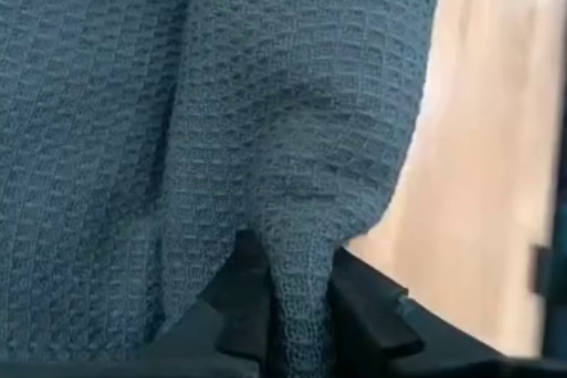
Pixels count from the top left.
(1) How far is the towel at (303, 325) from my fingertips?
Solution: 1.2 inches
